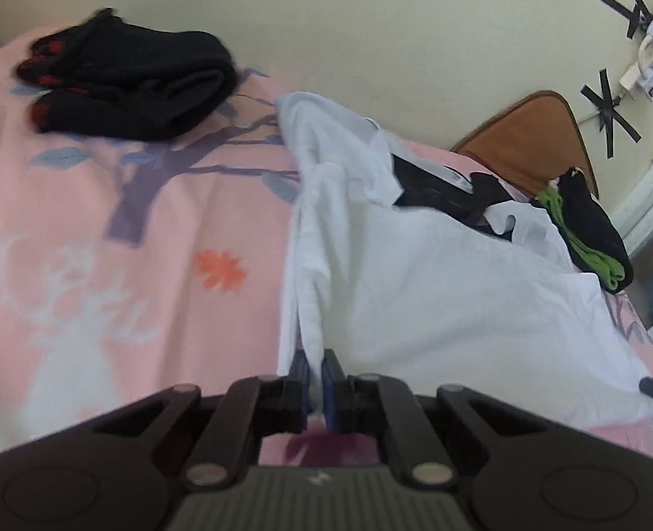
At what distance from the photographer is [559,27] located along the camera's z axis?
0.411 metres

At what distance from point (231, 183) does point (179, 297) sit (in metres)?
0.113

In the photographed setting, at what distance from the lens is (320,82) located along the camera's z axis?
0.471 metres

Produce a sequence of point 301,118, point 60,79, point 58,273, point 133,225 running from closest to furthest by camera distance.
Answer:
1. point 58,273
2. point 133,225
3. point 60,79
4. point 301,118

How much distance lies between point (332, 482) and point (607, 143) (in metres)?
0.786

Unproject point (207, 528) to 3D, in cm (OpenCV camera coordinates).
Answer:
(-1.7, 3.8, 4.4)

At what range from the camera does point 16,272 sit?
5.28 inches

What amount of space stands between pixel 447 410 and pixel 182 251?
16.1 cm

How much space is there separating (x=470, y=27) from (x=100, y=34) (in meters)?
0.448

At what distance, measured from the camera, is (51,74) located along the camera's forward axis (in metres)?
0.225

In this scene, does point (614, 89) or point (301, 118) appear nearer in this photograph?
point (301, 118)

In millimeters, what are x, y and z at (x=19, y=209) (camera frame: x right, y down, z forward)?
(-166, -31, 156)

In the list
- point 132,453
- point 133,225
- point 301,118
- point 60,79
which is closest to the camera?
point 132,453

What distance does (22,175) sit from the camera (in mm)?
172

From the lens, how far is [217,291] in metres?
0.188

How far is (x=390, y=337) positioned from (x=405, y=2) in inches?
16.79

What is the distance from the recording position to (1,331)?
11.3cm

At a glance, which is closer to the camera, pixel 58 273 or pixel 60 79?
pixel 58 273

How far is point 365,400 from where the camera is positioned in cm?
10.2

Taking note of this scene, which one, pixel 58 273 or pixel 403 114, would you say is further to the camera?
pixel 403 114

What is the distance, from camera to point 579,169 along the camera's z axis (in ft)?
1.913

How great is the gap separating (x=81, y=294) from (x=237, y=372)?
0.264 ft

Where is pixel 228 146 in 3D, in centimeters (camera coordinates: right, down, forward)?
(-8.0, -9.7, 29.6)
